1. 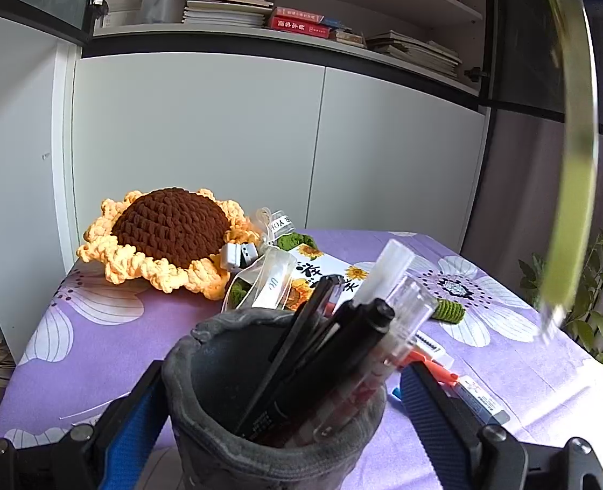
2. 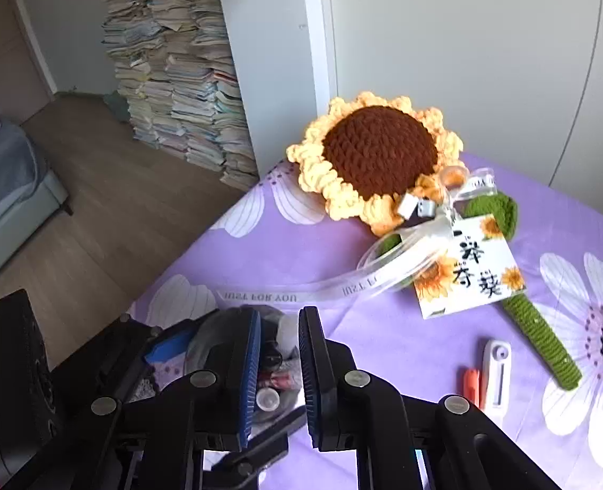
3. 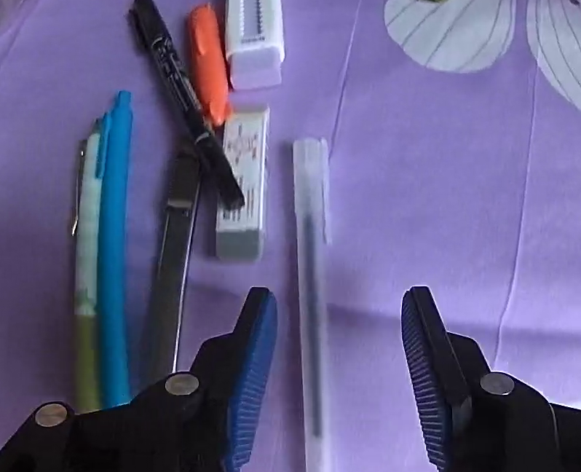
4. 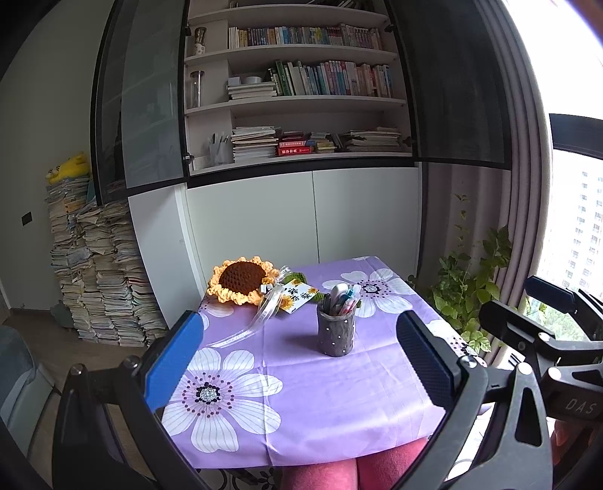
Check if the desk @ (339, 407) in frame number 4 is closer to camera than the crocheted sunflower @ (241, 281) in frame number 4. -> yes
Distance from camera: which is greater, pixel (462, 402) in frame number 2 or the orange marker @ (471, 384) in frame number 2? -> the orange marker @ (471, 384) in frame number 2
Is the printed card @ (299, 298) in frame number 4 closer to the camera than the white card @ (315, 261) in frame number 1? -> no
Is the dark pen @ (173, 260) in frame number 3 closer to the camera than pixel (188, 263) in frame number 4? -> yes
